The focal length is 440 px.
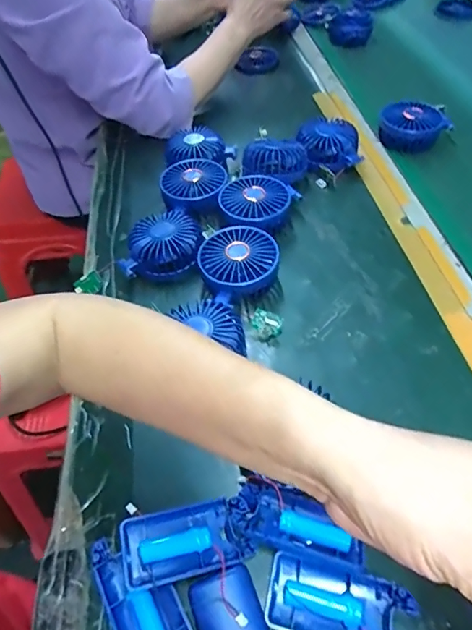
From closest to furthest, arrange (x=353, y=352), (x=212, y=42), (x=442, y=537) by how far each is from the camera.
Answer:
(x=442, y=537)
(x=353, y=352)
(x=212, y=42)

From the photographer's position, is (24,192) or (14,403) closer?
(14,403)

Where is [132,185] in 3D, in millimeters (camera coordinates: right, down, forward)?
(-146, -183, 614)

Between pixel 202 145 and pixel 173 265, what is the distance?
204mm

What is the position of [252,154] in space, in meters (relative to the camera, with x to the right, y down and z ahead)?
(0.022, -0.209, 0.565)

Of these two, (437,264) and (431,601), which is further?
(437,264)

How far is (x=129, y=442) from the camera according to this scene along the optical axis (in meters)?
0.400

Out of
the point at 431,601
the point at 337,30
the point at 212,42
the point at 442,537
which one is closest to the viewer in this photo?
the point at 442,537

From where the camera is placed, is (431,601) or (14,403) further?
(431,601)

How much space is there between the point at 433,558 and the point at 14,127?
1.027 meters

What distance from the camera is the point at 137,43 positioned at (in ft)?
1.932

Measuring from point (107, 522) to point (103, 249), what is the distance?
1.067ft

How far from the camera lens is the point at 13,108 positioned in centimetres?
84.8

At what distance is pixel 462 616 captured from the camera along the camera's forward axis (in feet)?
1.016

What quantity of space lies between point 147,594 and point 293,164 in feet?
1.562

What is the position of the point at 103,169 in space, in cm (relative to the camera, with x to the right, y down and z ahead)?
(-19.8, -21.8, 64.5)

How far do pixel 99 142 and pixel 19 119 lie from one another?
30.0cm

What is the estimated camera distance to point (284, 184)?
1.795 feet

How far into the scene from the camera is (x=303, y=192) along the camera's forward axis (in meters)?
0.577

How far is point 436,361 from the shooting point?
0.433 metres

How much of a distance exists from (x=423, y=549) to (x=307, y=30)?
37.27 inches

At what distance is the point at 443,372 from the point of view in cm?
42.6

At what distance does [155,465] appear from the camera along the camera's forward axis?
39.3 cm
